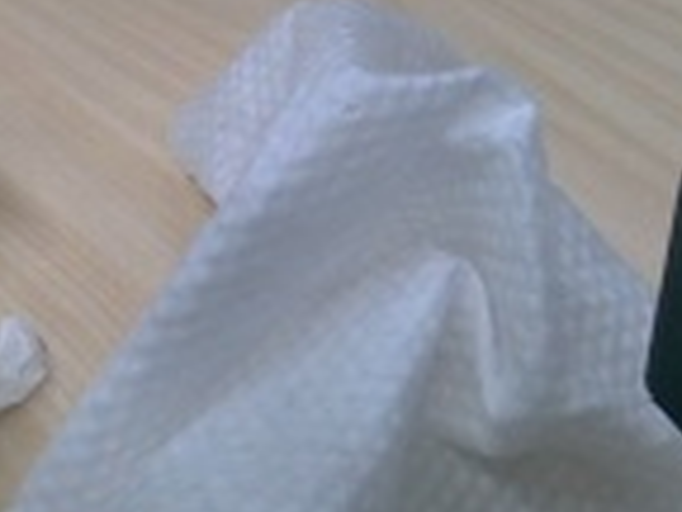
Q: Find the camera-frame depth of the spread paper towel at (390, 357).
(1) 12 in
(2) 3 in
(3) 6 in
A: 3
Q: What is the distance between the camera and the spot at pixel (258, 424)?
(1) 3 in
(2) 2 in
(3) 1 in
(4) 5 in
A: 4
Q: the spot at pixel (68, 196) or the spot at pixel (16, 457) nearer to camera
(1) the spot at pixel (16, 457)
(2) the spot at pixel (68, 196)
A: 1
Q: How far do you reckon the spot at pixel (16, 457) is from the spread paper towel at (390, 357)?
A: 3 in
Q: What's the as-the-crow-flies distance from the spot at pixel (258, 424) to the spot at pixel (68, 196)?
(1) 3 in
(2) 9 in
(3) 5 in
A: 1
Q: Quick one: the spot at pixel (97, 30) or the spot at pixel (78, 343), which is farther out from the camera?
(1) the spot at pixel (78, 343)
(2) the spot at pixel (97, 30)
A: 2
